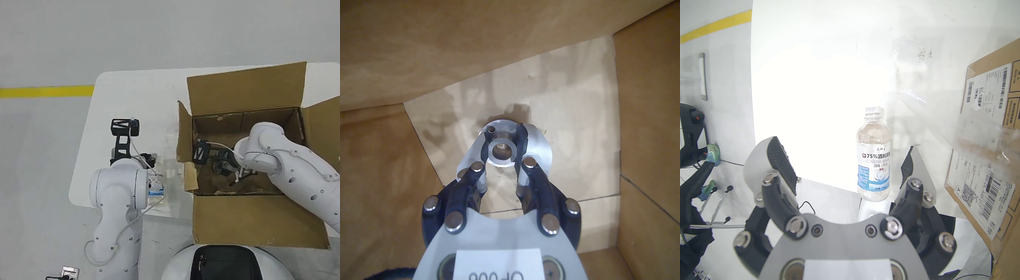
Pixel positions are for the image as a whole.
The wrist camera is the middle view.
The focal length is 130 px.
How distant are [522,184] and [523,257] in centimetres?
4.0

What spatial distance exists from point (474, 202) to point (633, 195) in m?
0.172

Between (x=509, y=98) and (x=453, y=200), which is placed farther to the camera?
(x=509, y=98)

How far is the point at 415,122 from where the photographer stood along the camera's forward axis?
0.472 feet

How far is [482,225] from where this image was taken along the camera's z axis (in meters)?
0.058

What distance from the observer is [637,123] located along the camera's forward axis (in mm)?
105

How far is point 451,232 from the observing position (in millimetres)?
54

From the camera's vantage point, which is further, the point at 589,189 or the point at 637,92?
the point at 589,189

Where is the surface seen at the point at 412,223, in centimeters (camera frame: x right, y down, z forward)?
(-9.4, 8.9, 12.0)

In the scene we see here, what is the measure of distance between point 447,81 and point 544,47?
8.9cm

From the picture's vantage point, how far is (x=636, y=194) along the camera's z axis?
12.5 cm

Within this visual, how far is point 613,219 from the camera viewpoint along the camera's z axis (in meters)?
0.161

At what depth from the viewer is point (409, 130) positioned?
0.143 m

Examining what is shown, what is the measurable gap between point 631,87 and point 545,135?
0.281ft

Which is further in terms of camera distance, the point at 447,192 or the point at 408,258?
the point at 408,258

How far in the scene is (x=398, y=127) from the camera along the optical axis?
0.427 feet

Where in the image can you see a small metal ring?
(501,151)

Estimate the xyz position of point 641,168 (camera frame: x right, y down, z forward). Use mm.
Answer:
(130, 33, 112)
